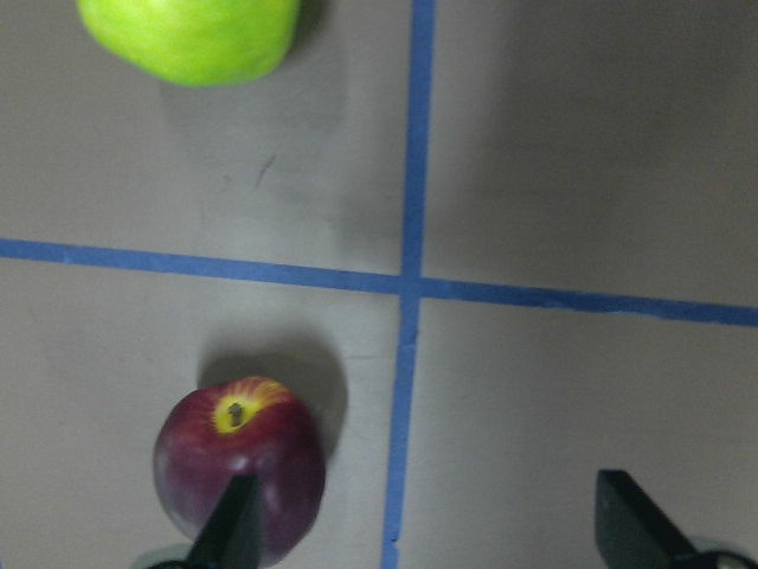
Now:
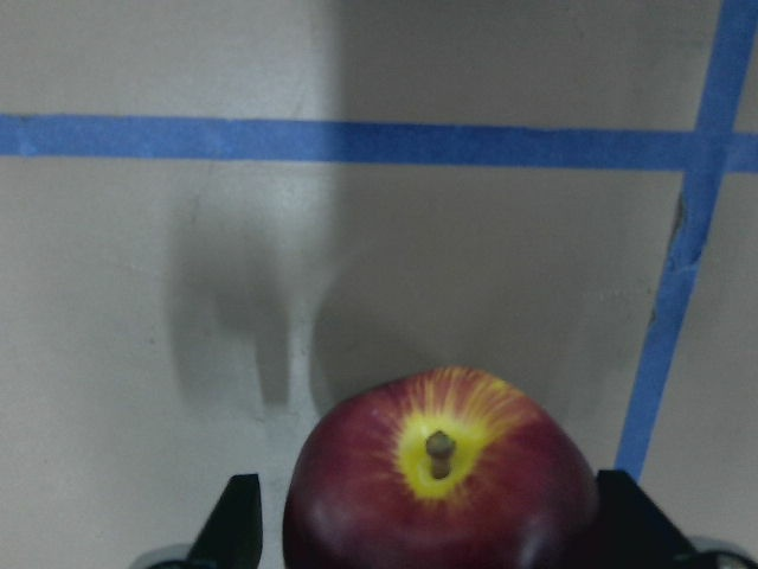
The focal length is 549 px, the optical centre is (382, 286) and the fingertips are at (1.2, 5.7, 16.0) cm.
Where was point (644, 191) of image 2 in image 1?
[380, 303]
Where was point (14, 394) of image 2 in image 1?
[48, 382]
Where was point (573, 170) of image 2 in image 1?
[340, 289]
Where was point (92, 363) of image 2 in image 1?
[90, 369]
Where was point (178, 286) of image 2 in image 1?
[135, 332]
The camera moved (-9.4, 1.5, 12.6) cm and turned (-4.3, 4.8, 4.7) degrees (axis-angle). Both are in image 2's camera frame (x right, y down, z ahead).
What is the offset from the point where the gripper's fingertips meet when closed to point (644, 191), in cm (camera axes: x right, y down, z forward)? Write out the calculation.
Match in image 1: (380, 303)
Lens distortion: small
Corrected for the turn = (380, 303) rotated by (4.3, -4.8, -4.7) degrees = (334, 264)
Disparity in x = 334 - 644 = -310 px
Pixels from centre = 334 - 382 = -48 px
Depth = (focal length * move right - pixels from centre * move ahead) / disparity = (549 * (-9.4) - (-48) * 12.6) / (-310) = (-5160.6 - (-604.8)) / (-310) = -4555.8 / (-310) = 14.7 cm
Right of the camera = (x - centre x) * depth / focal length = (644 - 382) * 14.7 / 549 = 7.0 cm
Down from the camera = (y - centre y) * depth / focal length = (191 - 286) * 14.7 / 549 = -2.5 cm
Offset = (right, down, depth) - fingertips = (7.0, -2.5, 14.7) - (1.2, 5.7, 16.0) = (5.8, -8.2, -1.3) cm
Between the fingers? no
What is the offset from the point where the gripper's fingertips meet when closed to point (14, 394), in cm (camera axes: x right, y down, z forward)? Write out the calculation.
Match in image 1: (48, 382)
Lens distortion: small, but the parallax is too slight for a reliable depth
Estimated depth: about 16.2 cm
Right of the camera = (x - centre x) * depth / focal length = (14 - 382) * 16.2 / 549 = -10.9 cm
Down from the camera = (y - centre y) * depth / focal length = (394 - 286) * 16.2 / 549 = 3.2 cm
Offset = (right, down, depth) - fingertips = (-10.9, 3.2, 16.2) - (1.2, 5.7, 16.0) = (-12.1, -2.5, 0.2) cm
Between the fingers? no
